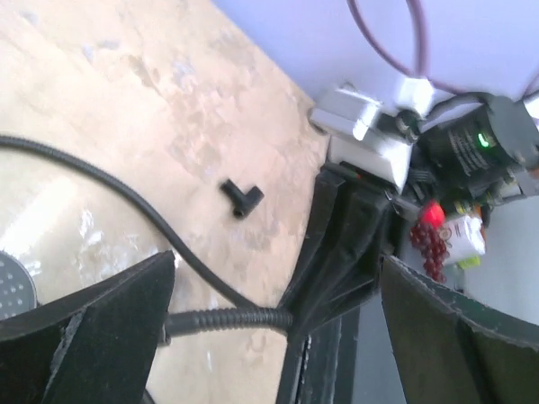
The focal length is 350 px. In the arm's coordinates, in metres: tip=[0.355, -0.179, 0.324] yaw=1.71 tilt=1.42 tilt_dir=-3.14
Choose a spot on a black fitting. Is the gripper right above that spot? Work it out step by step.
Black fitting: at (245, 202)
Going straight down, the gripper lands at: (79, 342)
Gap right in the image ≈ 0.175 m
Gap up in the image ≈ 0.222 m
Image right, in the arm's axes = (cos(yaw), sin(yaw)) = (cos(1.71), sin(1.71)) = (-0.139, 0.990)
Image up, in the arm's axes = (-sin(yaw), cos(yaw)) = (-0.990, -0.139)
Move = gap right × image right + gap up × image up = 0.175 × (-0.139, 0.990) + 0.222 × (-0.990, -0.139) = (-0.244, 0.142) m
New position = tip + move = (0.355, -0.179) + (-0.244, 0.142) = (0.111, -0.037) m
Distance to move = √((-0.244)² + 0.142²) = 0.282 m
Lined up (within 0.02 m)? 0.282 ≥ 0.02, so no
